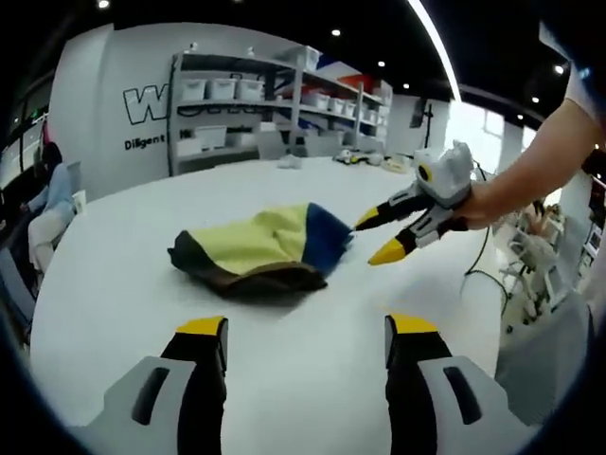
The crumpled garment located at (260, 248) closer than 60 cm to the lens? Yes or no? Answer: Yes
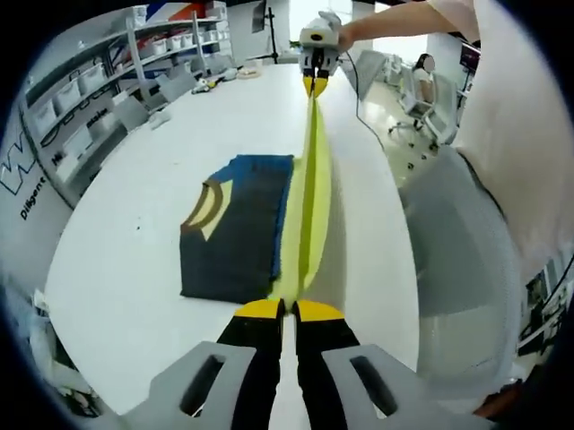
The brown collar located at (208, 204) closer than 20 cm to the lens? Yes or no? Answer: No
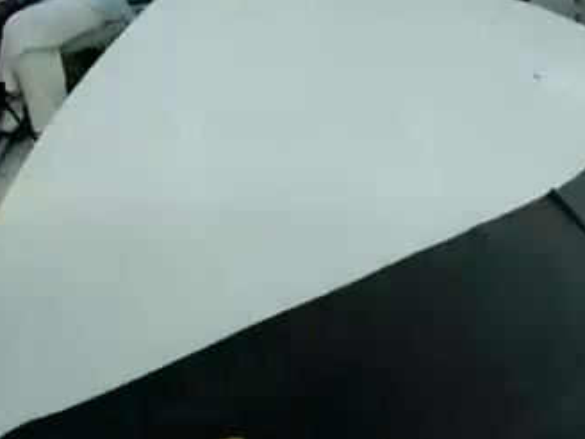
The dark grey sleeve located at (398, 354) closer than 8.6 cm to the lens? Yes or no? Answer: No
